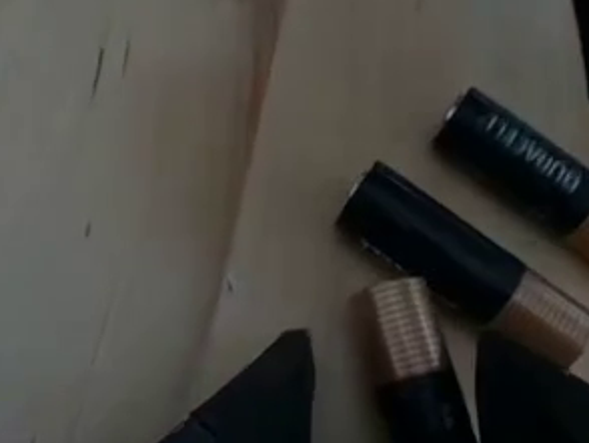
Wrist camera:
(1) Roughly how long would you say the small black-and-copper battery at (395, 217) is (cm)? No need to be exact.
Solution: 5 cm
(2) What depth does the camera see the small black-and-copper battery at (395, 217) at (cm)? No need to be exact.
Solution: 11 cm
